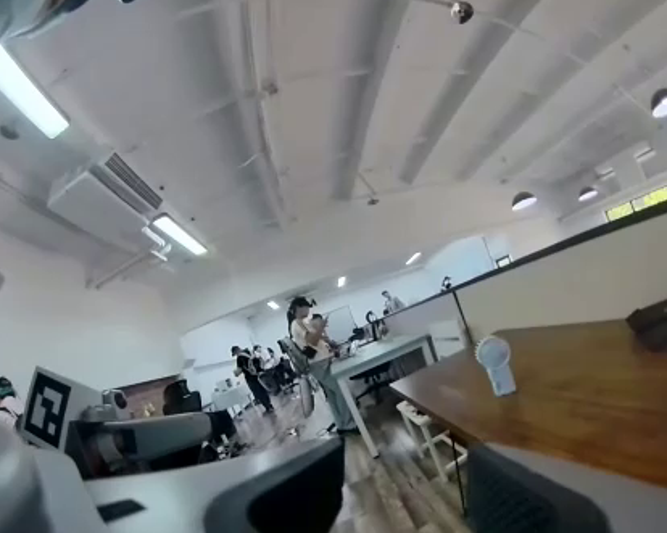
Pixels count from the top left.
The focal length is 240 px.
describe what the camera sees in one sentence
A tilted view of a bright open workspace with a high white ceiling, people around desks in the background, and a small light-coloured handheld fan on a brown wooden table to the right.

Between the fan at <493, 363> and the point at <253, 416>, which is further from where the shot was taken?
point at <253, 416>

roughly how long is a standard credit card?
About 8.6 cm

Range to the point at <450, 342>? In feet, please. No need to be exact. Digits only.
4

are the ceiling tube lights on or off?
They're on.

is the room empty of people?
No, several people are there.

